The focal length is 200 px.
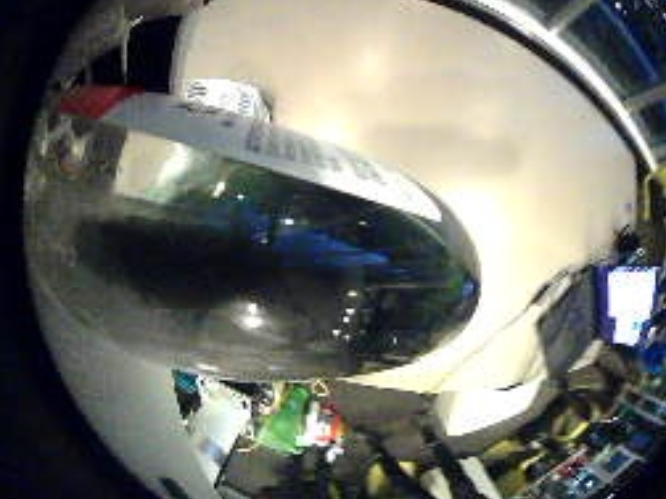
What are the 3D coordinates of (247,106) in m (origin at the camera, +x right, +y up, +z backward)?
(-0.160, 0.228, -0.276)

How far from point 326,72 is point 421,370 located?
2.085 ft

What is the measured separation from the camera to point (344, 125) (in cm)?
30.9

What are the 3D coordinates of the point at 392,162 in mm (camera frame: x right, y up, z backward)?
(98, 149, -306)

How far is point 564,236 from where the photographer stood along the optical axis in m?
0.260

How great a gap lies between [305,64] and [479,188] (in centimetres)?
43.5

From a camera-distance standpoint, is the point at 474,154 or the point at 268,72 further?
the point at 268,72

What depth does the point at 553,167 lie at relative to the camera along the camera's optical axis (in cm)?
24.0

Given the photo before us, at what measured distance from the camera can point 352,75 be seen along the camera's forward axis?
290 mm

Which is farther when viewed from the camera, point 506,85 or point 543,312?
point 543,312

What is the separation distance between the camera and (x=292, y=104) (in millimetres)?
318

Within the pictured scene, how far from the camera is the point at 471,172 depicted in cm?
28.4

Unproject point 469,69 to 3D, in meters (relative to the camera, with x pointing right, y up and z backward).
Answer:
(0.273, 0.385, -0.243)

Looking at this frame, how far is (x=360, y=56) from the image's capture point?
28.0cm

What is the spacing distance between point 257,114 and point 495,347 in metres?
0.669

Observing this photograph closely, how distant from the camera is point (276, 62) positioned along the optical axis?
0.308 metres

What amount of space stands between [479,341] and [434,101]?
50.7 cm

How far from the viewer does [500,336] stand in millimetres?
319

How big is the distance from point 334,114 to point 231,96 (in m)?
0.188

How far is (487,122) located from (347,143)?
293 millimetres
